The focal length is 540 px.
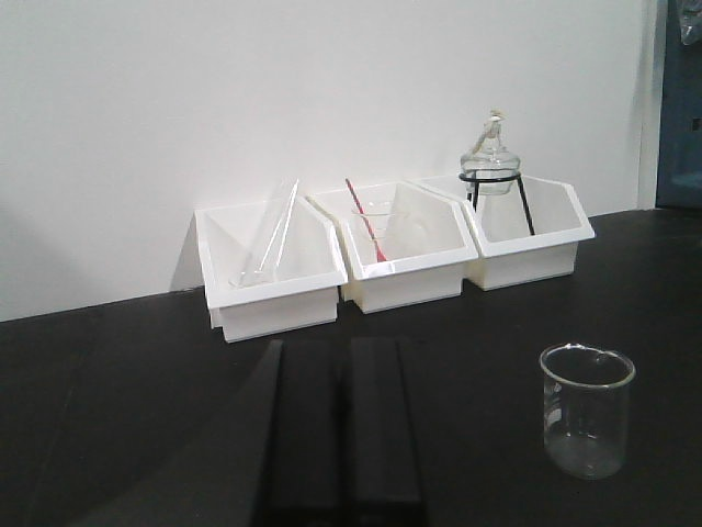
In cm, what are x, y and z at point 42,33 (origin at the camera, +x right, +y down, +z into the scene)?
(-35.6, -24.6, 65.2)

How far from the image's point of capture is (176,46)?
0.695 metres

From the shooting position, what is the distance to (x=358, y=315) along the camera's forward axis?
629mm

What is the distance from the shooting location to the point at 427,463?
0.080 metres

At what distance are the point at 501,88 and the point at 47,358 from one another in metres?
0.714

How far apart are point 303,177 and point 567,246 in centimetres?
36.6

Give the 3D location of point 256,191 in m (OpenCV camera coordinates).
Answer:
(-0.118, -0.068, 0.768)

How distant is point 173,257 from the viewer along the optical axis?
759mm

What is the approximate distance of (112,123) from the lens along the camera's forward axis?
0.697 m

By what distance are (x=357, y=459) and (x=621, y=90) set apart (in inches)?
38.28

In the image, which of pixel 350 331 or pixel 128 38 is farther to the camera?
pixel 128 38

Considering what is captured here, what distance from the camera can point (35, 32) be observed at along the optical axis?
650mm

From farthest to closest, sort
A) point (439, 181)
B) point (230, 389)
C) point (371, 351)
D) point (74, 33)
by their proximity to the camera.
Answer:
1. point (439, 181)
2. point (74, 33)
3. point (230, 389)
4. point (371, 351)

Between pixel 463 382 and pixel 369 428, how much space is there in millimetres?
416

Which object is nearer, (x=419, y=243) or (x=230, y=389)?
(x=230, y=389)

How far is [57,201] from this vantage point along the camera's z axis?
70.1cm

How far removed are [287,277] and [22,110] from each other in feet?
1.262

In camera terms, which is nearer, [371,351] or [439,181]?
[371,351]

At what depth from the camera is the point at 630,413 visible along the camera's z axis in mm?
418

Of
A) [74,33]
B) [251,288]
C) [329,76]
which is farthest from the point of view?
[329,76]

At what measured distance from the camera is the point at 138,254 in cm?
74.4

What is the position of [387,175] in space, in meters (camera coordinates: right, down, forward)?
(0.074, -0.097, 0.819)

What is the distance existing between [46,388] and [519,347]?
0.464 m
